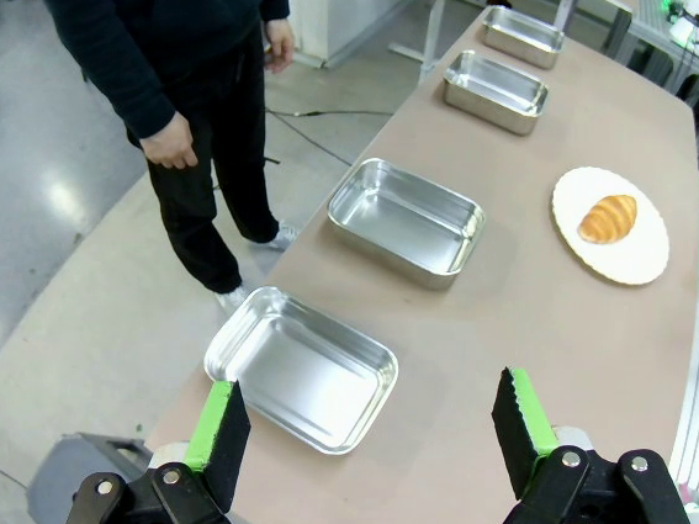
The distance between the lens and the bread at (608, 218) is 59.4 centimetres.
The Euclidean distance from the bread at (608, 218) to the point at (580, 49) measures 59.2 centimetres.
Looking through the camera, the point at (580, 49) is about 92.0 centimetres away.
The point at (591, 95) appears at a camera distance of 81.7 centimetres.
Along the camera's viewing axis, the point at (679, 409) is 48.3 centimetres out.
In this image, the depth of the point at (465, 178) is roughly 66.8 centimetres.
